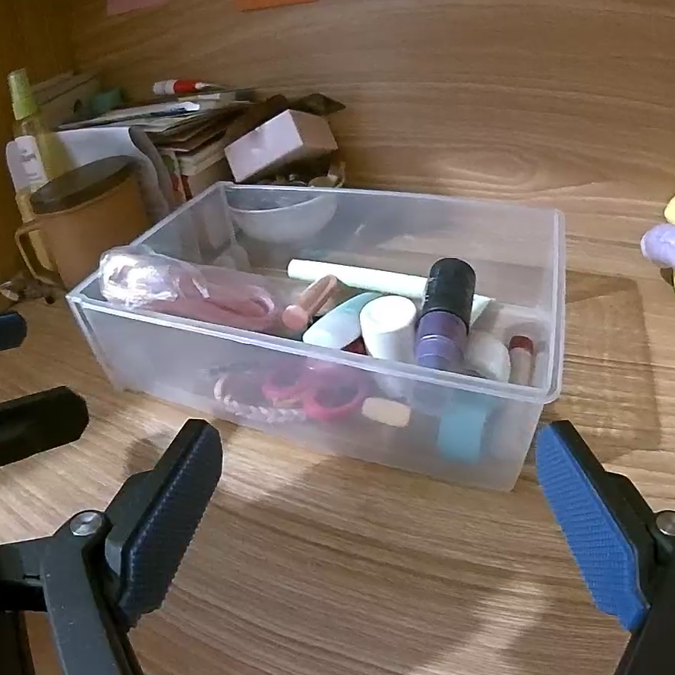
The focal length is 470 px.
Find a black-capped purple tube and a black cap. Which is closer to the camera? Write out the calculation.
Black-capped purple tube: pixel (442, 332), depth ≈ 21.1 cm
Black cap: pixel (450, 280), depth ≈ 23.5 cm
Comparison: 21.1 < 23.5
Closer: black-capped purple tube
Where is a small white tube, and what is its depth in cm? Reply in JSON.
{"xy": [374, 280], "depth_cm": 32.7}
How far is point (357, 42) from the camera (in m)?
0.353
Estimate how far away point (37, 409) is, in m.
0.113
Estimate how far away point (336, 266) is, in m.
0.340
